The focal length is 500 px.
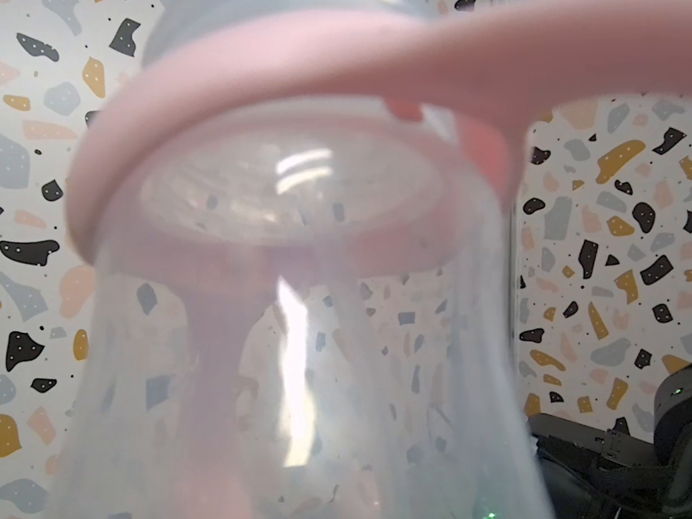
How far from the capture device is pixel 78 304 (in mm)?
553

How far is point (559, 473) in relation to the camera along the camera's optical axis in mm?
343

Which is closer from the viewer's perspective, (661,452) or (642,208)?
(661,452)

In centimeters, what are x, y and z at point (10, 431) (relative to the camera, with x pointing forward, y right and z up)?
(51.1, -38.7, -18.5)

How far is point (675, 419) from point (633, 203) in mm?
556

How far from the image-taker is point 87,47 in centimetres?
55.8

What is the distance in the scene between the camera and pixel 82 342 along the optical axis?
1.824 feet

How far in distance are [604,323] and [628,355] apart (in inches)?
2.16

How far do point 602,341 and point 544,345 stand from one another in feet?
0.32

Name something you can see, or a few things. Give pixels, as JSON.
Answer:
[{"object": "pink two-handled ring", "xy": [271, 89]}]

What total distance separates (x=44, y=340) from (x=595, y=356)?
2.666ft

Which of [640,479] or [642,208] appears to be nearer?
[640,479]

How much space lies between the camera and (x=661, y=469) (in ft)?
1.04

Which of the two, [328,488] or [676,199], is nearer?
[328,488]

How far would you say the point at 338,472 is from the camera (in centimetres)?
12.3

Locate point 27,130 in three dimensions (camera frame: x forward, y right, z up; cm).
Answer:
(52.0, -35.4, 13.3)

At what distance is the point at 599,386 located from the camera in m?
0.84

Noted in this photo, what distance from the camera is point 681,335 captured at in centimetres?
75.5
